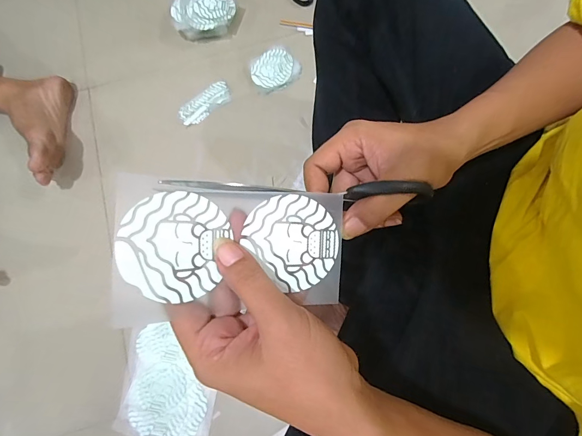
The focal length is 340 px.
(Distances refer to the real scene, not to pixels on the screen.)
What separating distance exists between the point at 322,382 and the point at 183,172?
20.51 inches

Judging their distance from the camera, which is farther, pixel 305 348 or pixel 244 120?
pixel 244 120

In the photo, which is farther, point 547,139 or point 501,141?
point 547,139

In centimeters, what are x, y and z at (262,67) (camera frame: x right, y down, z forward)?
(-5.2, -29.0, 67.2)

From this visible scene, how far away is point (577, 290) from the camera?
27.6cm

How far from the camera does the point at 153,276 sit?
0.213 m

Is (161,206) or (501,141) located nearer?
(161,206)

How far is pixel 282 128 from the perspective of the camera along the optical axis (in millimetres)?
651

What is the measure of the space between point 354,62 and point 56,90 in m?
0.565

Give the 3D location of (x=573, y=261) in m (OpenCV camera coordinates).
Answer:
(0.254, 0.040, 0.285)

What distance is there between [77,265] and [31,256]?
7.9cm

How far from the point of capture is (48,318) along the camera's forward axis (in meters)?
0.597

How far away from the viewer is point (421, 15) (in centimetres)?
39.0

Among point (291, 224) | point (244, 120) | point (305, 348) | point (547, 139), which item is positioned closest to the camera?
point (305, 348)

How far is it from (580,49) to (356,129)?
254mm

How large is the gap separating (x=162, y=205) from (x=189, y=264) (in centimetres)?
4.0

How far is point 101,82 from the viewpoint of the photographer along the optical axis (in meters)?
0.713

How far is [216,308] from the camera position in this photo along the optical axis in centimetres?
23.1

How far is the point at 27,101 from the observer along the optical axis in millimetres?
631

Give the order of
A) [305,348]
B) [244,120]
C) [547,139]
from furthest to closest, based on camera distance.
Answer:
[244,120], [547,139], [305,348]

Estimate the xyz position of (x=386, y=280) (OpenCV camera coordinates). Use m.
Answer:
(0.129, 0.084, 0.450)

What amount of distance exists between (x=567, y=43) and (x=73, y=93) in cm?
78.5

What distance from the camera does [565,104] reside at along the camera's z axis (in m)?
0.318
